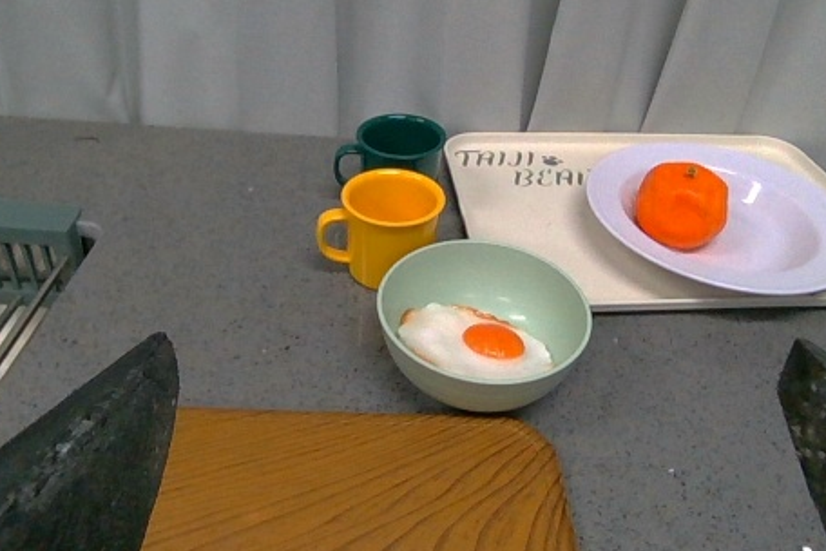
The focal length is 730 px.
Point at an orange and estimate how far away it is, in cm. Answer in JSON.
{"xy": [680, 205], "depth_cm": 58.3}
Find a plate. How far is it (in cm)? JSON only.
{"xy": [788, 245], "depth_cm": 62.8}
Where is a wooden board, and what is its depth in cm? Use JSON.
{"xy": [355, 533], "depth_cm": 36.8}
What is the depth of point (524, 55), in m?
0.712
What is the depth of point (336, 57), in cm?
71.6
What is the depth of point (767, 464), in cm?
43.4
